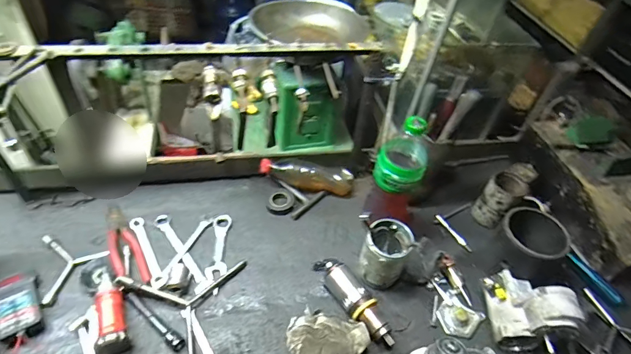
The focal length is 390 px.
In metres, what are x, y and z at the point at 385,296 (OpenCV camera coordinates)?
(0.122, 0.209, 0.688)

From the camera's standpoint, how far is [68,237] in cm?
71.7

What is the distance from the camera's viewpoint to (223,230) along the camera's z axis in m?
0.754

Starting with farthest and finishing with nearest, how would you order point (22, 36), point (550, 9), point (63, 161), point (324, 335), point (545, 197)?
point (550, 9) > point (63, 161) > point (22, 36) > point (545, 197) > point (324, 335)

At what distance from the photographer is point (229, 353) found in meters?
0.605

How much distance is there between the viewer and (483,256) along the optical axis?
0.773m

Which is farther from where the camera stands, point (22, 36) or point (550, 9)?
point (550, 9)

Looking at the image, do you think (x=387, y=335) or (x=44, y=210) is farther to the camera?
(x=44, y=210)

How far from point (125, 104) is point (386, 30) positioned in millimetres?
745

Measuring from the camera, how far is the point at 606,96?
69.54 inches

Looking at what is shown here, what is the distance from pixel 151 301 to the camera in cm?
64.6

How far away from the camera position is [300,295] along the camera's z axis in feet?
2.233

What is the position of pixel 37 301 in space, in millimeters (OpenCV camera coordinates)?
(-439, 197, 622)

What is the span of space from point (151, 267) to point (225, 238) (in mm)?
135

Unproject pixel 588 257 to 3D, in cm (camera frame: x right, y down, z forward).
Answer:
(53.5, 15.8, 77.2)

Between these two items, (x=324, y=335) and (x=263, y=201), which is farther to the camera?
(x=263, y=201)

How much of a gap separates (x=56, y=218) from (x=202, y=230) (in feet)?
0.903

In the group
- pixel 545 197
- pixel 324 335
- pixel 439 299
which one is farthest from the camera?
pixel 545 197

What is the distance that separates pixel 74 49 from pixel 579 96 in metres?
2.133

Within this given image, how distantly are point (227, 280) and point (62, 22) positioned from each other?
2.311 m

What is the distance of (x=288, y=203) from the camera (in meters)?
0.800

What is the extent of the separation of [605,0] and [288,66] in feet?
5.388

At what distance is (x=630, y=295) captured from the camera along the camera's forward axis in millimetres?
756
